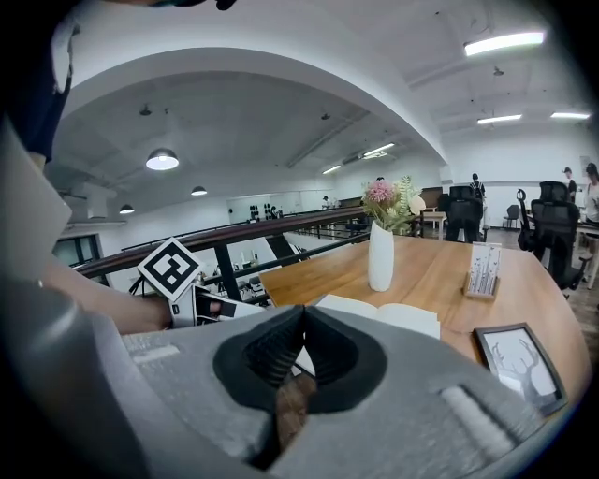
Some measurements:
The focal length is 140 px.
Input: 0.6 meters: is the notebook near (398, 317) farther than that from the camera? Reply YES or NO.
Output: NO
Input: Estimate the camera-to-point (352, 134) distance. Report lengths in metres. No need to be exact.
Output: Approx. 3.7 meters
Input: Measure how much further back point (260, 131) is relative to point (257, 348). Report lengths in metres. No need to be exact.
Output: Approx. 3.0 meters
